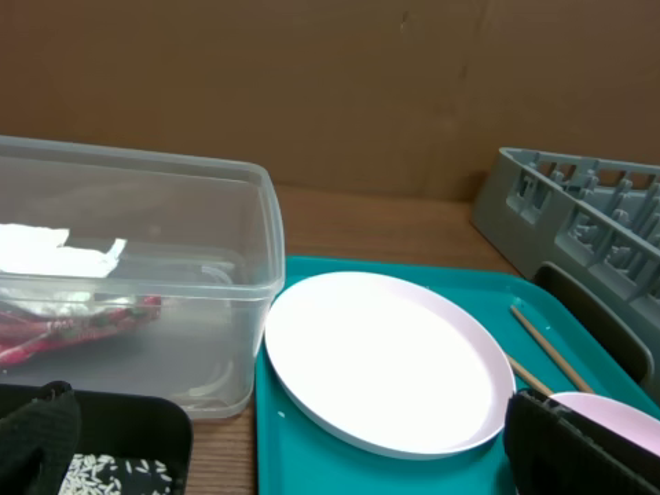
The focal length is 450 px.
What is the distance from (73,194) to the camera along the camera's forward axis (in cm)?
35.6

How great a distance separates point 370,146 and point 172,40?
0.928ft

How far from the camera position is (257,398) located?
0.28 m

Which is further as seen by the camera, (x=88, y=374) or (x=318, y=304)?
(x=318, y=304)

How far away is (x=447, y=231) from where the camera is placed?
0.59 meters

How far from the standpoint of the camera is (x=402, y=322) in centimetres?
39.3

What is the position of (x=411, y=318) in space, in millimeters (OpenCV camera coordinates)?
(71, 62, 398)

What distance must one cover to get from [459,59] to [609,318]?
354 mm

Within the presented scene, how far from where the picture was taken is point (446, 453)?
267 millimetres

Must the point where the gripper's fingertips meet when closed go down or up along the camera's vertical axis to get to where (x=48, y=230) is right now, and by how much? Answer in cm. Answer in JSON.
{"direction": "up", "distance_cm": 4.8}

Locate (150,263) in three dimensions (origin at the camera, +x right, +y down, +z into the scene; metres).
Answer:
(-0.163, 0.014, 0.392)

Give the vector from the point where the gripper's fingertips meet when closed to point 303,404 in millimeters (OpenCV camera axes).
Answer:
(-8, 63, 180)

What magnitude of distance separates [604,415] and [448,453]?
10.8cm

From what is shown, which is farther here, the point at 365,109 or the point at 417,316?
the point at 365,109

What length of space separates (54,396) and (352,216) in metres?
0.51

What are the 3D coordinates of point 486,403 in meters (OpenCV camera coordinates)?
(0.109, 0.110, 0.323)

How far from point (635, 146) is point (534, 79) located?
0.714 ft

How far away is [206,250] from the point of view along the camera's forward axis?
40.6 cm

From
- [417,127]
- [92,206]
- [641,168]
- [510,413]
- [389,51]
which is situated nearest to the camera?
[510,413]

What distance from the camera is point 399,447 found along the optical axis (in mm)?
267

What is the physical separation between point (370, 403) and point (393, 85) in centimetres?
42.1

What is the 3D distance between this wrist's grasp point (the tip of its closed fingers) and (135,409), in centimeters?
16.9

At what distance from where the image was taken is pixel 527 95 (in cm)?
62.5

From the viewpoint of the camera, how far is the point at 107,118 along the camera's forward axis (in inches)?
21.13

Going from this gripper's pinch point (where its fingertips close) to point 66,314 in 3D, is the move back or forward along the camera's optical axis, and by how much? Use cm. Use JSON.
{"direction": "forward", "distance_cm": 12.3}

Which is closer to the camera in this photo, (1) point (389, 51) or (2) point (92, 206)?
(2) point (92, 206)

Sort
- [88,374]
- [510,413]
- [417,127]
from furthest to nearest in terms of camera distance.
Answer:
[417,127]
[88,374]
[510,413]
